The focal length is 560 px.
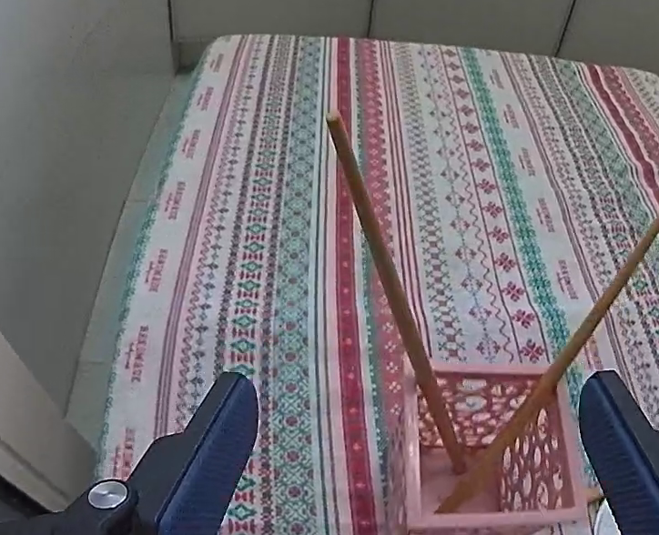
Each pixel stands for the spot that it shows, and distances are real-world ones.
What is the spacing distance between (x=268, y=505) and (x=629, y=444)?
253 mm

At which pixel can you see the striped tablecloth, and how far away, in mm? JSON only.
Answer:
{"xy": [276, 259], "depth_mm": 417}

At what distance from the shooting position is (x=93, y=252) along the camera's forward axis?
2.487 ft

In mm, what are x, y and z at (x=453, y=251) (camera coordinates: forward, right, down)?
(431, 97, -12)

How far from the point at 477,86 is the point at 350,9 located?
53.4cm

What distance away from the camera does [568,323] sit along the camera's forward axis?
38.3cm

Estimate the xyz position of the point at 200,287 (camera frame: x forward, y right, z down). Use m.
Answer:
(0.393, -0.092, 0.014)

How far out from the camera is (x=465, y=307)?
39.6cm

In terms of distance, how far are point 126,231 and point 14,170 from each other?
1.103 ft

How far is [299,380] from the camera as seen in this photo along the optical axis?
0.350 meters

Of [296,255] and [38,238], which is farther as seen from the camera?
[38,238]

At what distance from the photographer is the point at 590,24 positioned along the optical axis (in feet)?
3.257

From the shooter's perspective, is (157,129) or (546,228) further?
(157,129)

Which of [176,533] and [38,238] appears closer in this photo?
[176,533]

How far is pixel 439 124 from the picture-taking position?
0.531 m

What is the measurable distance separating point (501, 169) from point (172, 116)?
0.771 metres

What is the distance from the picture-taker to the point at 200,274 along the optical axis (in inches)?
15.81

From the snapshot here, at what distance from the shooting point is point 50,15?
1.774 ft

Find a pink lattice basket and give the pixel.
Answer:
(485,464)
